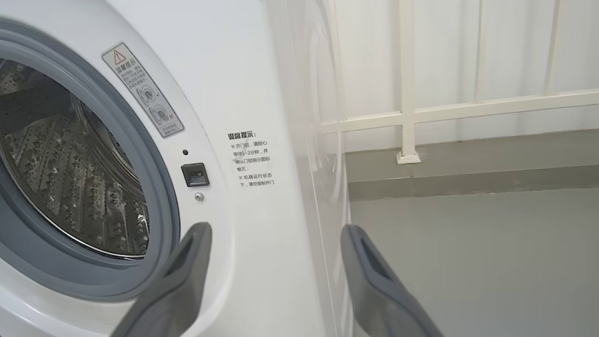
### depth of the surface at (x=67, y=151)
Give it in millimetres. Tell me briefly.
About 578mm from the camera.

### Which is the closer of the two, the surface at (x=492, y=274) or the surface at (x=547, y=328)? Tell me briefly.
The surface at (x=547, y=328), I think.

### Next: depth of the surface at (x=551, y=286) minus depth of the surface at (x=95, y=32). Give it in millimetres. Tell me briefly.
by 435mm

